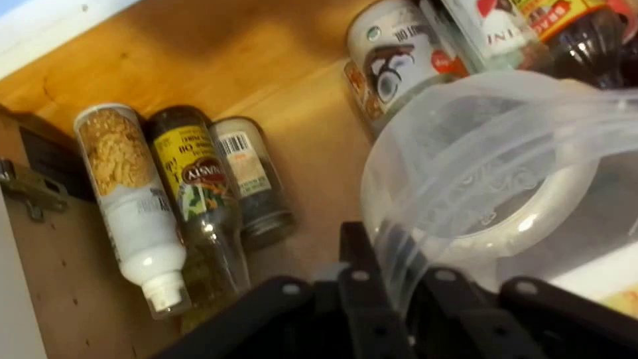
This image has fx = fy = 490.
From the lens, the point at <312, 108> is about 580 millimeters away.
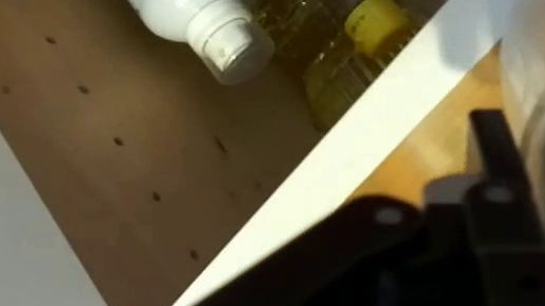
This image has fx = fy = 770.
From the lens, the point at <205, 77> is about 431 millimeters away.
